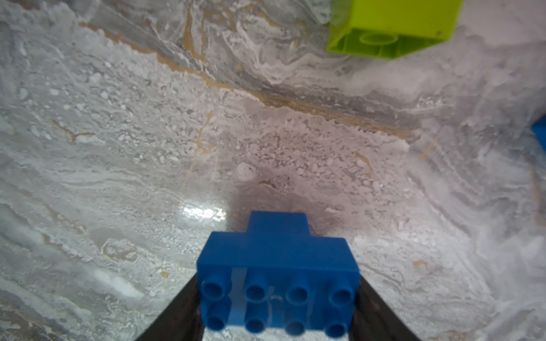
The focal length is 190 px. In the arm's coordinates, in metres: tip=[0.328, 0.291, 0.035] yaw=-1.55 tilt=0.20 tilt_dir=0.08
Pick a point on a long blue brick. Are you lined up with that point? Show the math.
Long blue brick: pixel (277, 266)
Going straight down, the gripper lands at: (274, 276)
Offset right in the picture: about 0.001 m
Offset up in the picture: about 0.020 m
Picture right, in the arm's axes = (cos(yaw), sin(yaw)) = (cos(-1.55), sin(-1.55)) = (0.021, -1.000)
Picture up, in the arm's axes = (-sin(yaw), cos(yaw)) = (1.000, 0.021)
Move = offset right * picture right + offset up * picture up = 0.001 * (0.021, -1.000) + 0.020 * (1.000, 0.021) = (0.020, -0.001) m
Goal = tip + move = (0.328, 0.291) + (0.020, -0.001) = (0.348, 0.290) m
Length of the move = sqrt(0.020^2 + (-0.001)^2) = 0.02002 m
Lined up (within 0.02 m)? 0.02002 >= 0.02, so no
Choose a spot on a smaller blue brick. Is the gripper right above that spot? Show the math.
Smaller blue brick: pixel (279, 224)
Going straight down, the gripper lands at: (274, 276)
Offset right in the picture: about 0.002 m
Offset up in the picture: about 0.020 m
Picture right, in the arm's axes = (cos(yaw), sin(yaw)) = (cos(-1.55), sin(-1.55)) = (0.021, -1.000)
Picture up, in the arm's axes = (-sin(yaw), cos(yaw)) = (1.000, 0.021)
Move = offset right * picture right + offset up * picture up = 0.002 * (0.021, -1.000) + 0.020 * (1.000, 0.021) = (0.020, -0.002) m
Goal = tip + move = (0.328, 0.291) + (0.020, -0.002) = (0.348, 0.289) m
Length of the move = sqrt(0.020^2 + (-0.002)^2) = 0.02010 m
Lined up (within 0.02 m)? 0.02010 >= 0.02, so no
